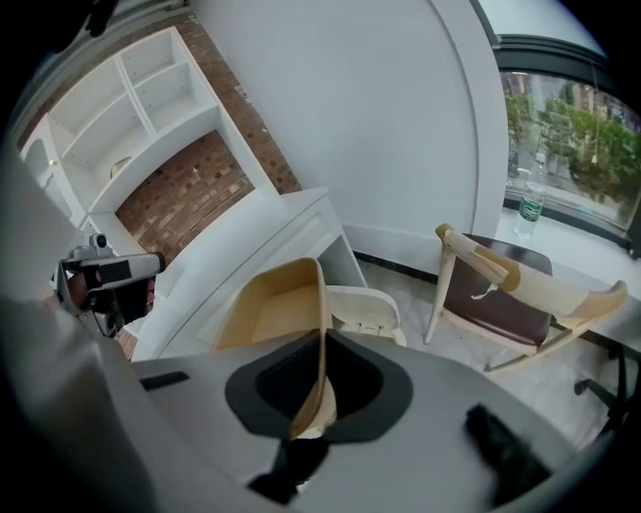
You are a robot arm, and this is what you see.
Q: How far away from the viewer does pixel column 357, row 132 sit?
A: around 52.6 cm
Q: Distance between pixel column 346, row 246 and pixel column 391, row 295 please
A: around 54.2 cm
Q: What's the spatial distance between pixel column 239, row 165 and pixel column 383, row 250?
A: around 107.5 cm
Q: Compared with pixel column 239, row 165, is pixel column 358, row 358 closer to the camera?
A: yes
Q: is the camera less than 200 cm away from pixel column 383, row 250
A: yes
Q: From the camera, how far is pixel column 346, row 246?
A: around 57.5 cm
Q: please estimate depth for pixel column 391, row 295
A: around 88.8 cm
